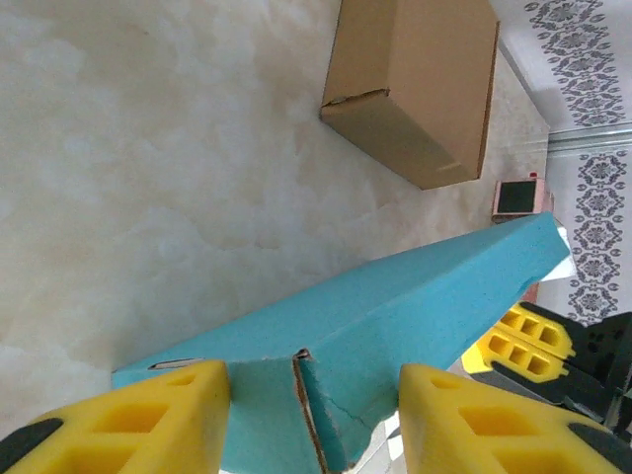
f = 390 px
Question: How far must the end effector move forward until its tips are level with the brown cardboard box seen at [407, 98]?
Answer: around 18.5 centimetres

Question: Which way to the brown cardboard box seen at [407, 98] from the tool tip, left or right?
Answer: right

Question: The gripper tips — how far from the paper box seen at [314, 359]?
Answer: around 1.1 centimetres

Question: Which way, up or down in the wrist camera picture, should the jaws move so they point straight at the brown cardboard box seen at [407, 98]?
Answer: up

